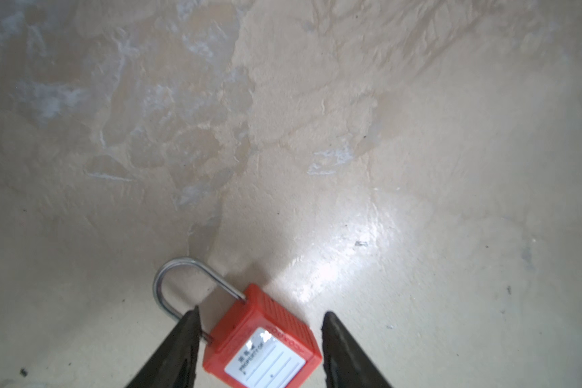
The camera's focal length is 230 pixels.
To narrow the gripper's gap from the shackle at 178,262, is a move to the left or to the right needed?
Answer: left
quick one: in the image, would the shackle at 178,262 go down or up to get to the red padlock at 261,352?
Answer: down
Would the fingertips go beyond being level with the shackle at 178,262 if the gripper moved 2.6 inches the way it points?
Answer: yes
